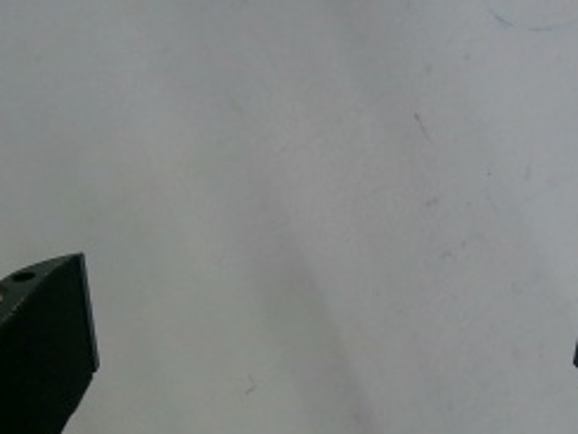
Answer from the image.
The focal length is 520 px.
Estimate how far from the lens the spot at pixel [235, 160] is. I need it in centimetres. about 26.3 centimetres
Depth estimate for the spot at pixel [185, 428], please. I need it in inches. about 9.6 inches
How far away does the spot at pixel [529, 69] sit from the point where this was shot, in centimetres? about 27.6 centimetres
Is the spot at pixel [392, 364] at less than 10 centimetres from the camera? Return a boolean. false
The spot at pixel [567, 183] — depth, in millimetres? about 268 millimetres
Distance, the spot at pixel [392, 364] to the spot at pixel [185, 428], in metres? about 0.105 metres
